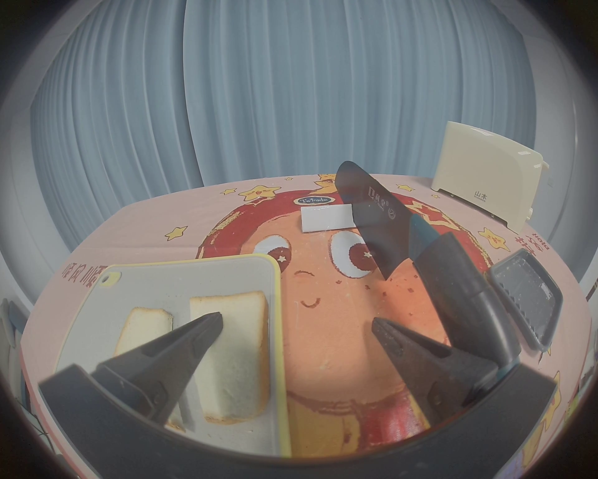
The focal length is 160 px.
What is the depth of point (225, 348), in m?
0.080
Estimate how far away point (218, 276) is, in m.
0.132
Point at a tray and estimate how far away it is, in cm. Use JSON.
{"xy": [167, 287], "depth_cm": 12.0}
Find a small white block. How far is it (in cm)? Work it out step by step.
Position in the image: (331, 217)
Opposite edges: (327, 205), (328, 230)
Apparent size = √((328 − 327)² + (230 − 205)²) = 25 px
True size ≈ 2.8 cm
Depth = focal length × true size ÷ apparent size = 160 × 2.8 ÷ 25 = 17.9 cm
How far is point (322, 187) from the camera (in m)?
0.306
